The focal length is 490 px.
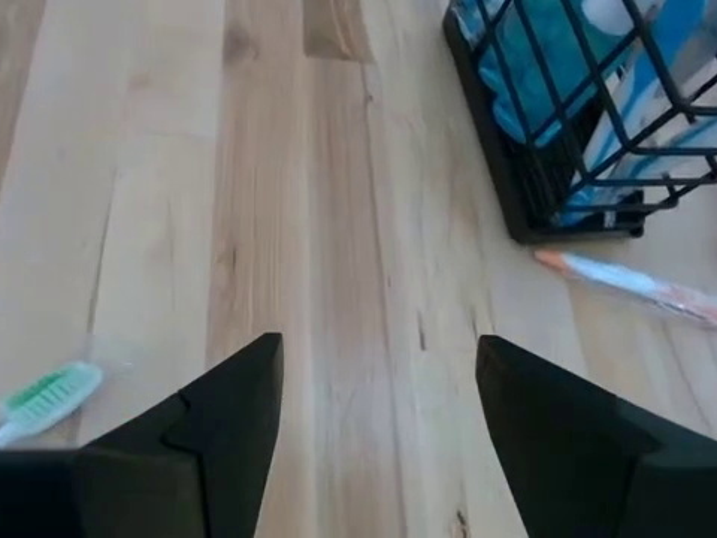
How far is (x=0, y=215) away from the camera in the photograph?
0.190 m

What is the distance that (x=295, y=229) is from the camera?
0.731ft

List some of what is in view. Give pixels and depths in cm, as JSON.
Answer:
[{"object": "orange wrapped toothbrush", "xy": [663, 292], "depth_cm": 26.0}]

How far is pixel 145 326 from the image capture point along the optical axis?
0.622 ft

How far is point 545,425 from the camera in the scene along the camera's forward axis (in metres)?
0.077

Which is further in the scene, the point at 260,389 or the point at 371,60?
the point at 371,60

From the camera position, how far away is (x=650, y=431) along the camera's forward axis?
0.065 metres

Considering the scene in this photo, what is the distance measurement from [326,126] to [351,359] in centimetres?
12.1

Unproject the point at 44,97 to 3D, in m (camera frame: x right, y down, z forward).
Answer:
(-0.145, -0.079, 0.215)

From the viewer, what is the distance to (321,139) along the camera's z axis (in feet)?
0.805

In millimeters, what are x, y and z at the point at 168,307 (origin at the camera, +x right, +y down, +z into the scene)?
(-78, 16, 195)

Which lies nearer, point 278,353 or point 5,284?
point 278,353

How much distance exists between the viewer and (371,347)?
0.692 ft

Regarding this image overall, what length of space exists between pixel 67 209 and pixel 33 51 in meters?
0.089

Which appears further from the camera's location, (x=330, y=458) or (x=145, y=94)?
(x=145, y=94)

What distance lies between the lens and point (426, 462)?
0.651ft

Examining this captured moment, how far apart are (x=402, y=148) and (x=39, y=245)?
17.5cm

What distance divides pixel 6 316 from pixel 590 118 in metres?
0.270
